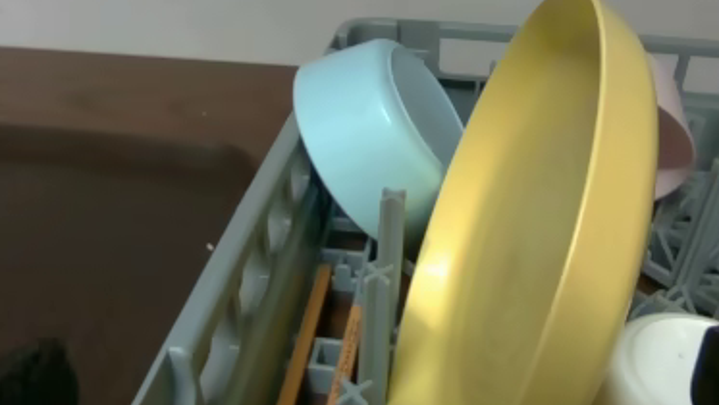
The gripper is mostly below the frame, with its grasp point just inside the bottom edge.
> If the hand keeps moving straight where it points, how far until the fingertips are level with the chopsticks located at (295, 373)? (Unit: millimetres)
140 mm more.
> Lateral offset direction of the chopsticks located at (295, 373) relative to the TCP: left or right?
For the chopsticks located at (295, 373), it's left.
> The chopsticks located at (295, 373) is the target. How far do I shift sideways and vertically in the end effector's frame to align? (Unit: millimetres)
It's 34 mm left and 131 mm down in the gripper's frame.
